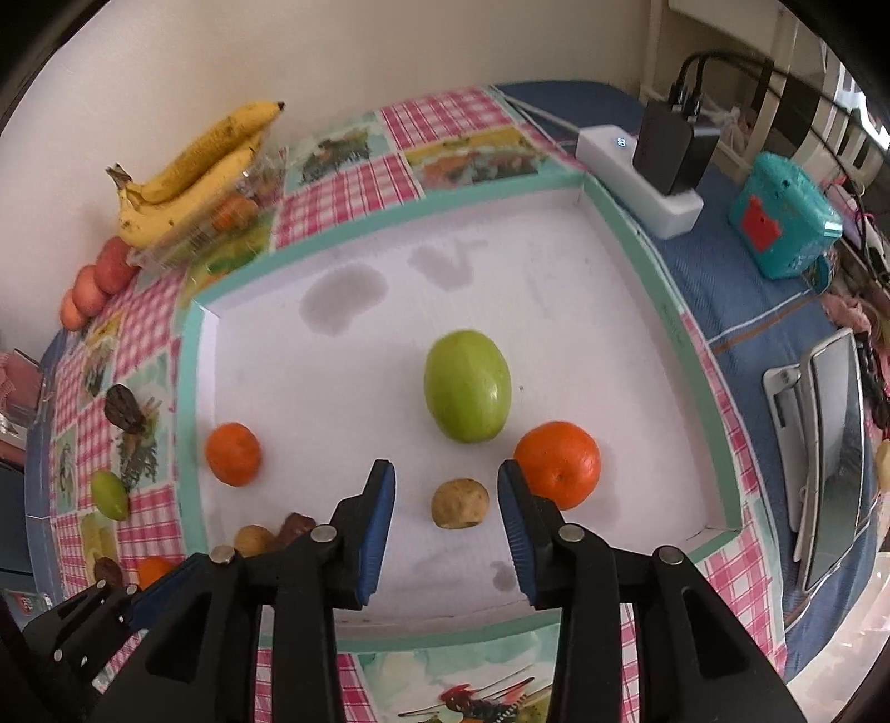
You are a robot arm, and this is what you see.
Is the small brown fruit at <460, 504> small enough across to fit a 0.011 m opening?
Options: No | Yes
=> No
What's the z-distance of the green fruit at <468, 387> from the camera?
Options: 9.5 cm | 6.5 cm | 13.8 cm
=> 13.8 cm
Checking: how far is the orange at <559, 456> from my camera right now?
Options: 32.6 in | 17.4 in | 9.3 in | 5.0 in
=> 5.0 in
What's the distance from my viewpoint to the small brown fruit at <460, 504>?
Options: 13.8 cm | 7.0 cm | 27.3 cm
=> 13.8 cm
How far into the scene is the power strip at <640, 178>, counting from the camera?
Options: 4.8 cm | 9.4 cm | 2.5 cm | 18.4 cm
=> 18.4 cm
